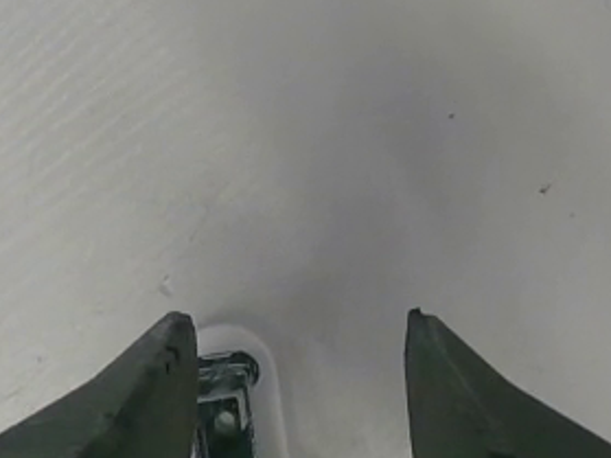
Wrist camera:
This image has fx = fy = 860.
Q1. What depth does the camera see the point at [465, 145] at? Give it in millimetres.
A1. 213 mm

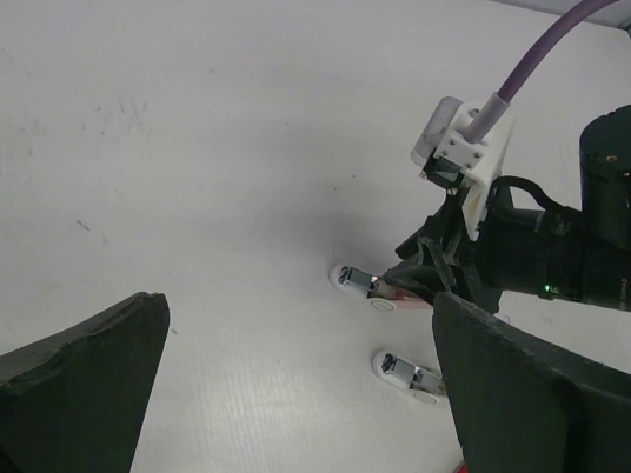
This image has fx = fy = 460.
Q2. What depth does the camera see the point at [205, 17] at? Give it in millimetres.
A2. 471 mm

